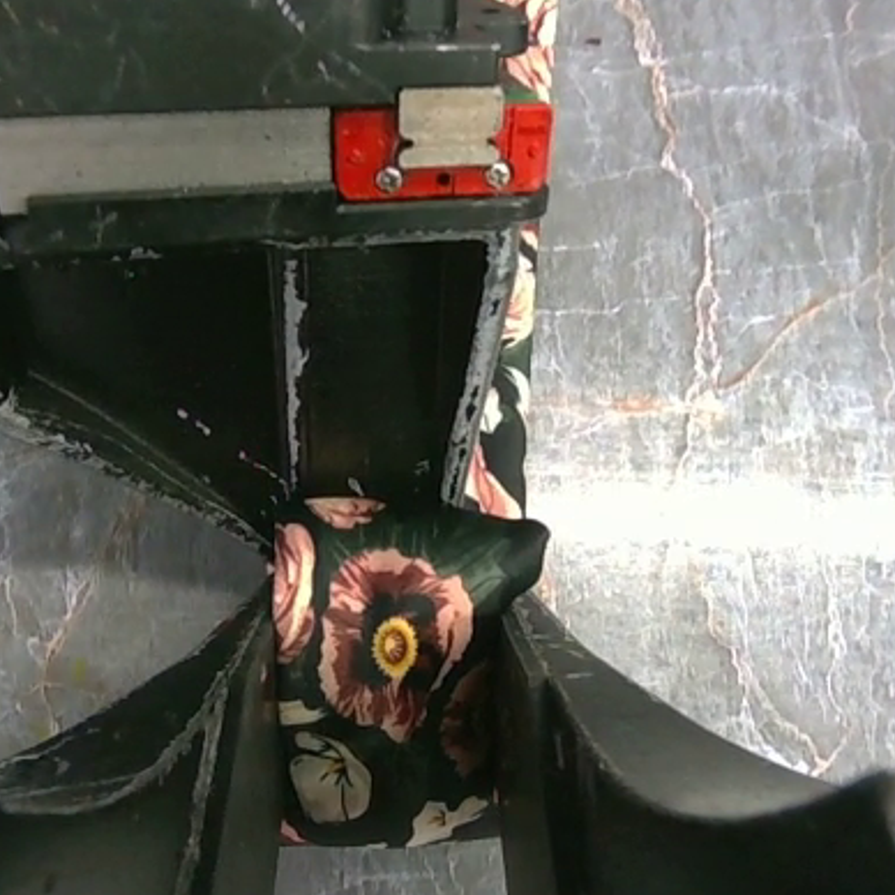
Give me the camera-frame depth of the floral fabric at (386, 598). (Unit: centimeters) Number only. 12.3
